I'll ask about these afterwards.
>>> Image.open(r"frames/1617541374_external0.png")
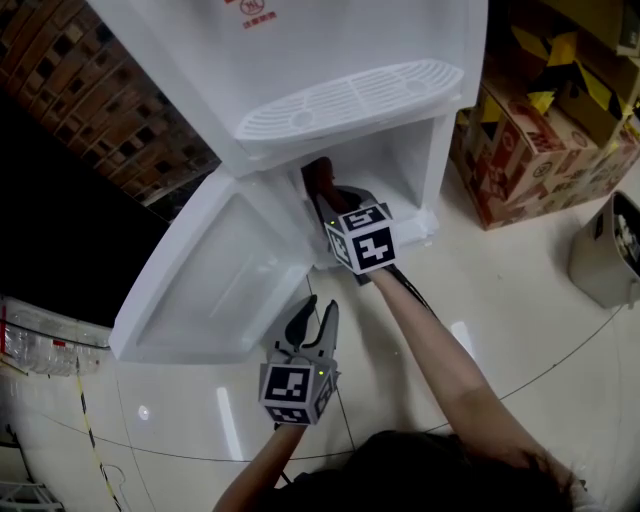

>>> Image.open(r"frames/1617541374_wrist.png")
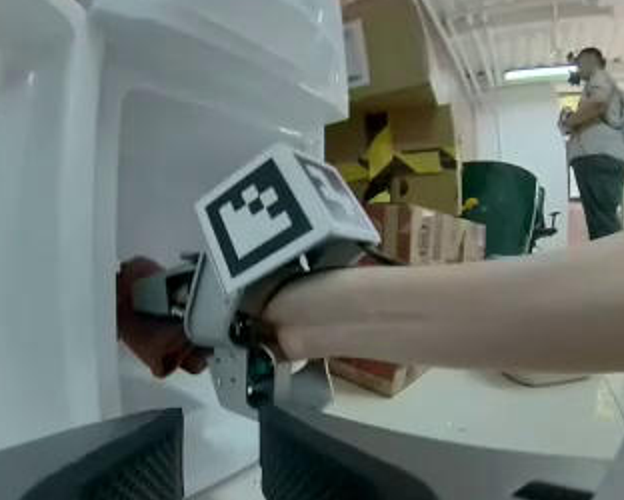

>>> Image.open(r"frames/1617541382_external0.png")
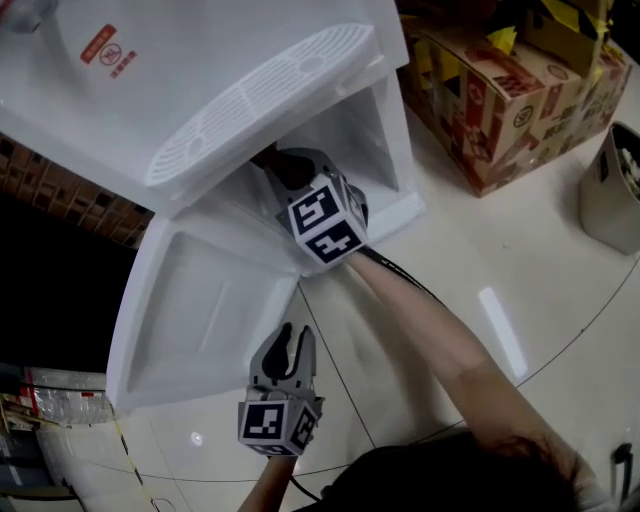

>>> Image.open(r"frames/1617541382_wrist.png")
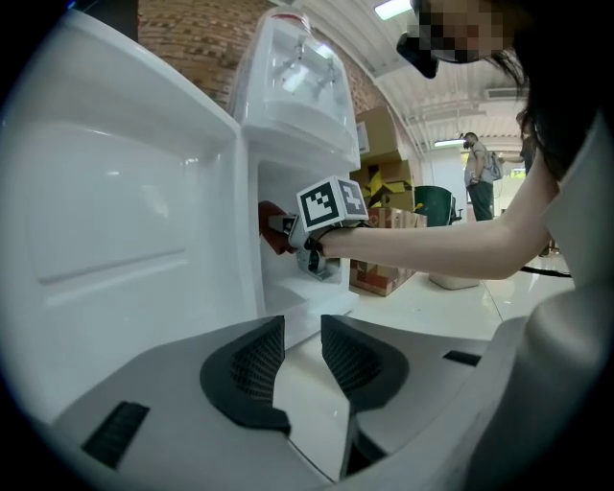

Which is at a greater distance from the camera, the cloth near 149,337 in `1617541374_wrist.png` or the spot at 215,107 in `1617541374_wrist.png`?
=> The spot at 215,107 in `1617541374_wrist.png`.
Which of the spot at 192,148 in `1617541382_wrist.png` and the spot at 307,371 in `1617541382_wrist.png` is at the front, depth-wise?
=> The spot at 192,148 in `1617541382_wrist.png`.
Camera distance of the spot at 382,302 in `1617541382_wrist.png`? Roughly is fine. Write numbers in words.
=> Four hundred thirty-eight millimetres.
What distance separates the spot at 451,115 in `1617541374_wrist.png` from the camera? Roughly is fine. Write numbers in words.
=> Six hundred twenty-one millimetres.
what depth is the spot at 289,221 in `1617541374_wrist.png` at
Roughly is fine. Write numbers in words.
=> One hundred forty-eight millimetres.
